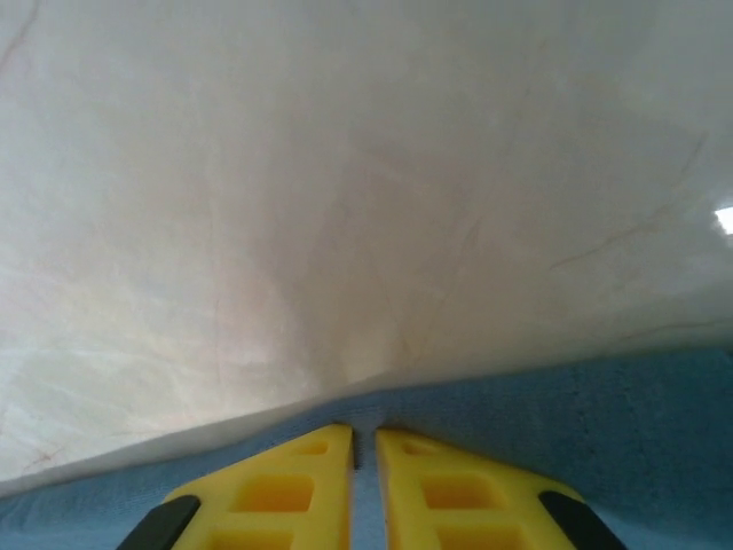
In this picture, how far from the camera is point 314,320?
The camera is 7.7 centimeters from point 314,320.
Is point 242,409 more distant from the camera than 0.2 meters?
no
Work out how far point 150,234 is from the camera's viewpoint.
About 7.5 centimeters.
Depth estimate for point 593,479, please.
The camera is 6.8 centimeters from point 593,479.
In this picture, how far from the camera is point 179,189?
I'd estimate 6.8 centimeters.
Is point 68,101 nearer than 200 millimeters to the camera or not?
yes
